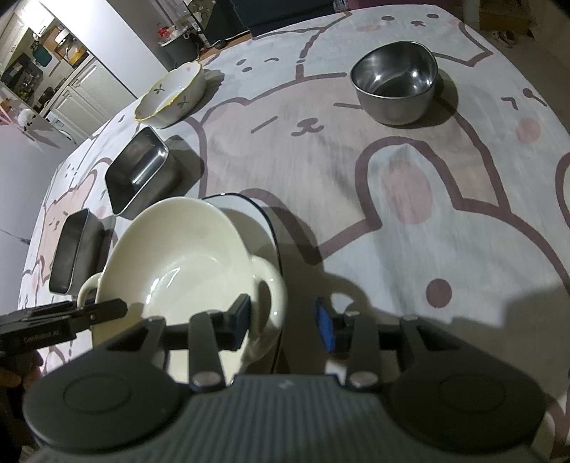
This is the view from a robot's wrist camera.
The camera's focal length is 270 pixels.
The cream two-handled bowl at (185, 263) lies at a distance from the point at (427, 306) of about 0.19 m.
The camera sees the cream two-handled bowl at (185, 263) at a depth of 0.21 m.
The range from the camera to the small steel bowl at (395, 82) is 0.24 m.
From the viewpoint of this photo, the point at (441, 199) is 0.19 m away.
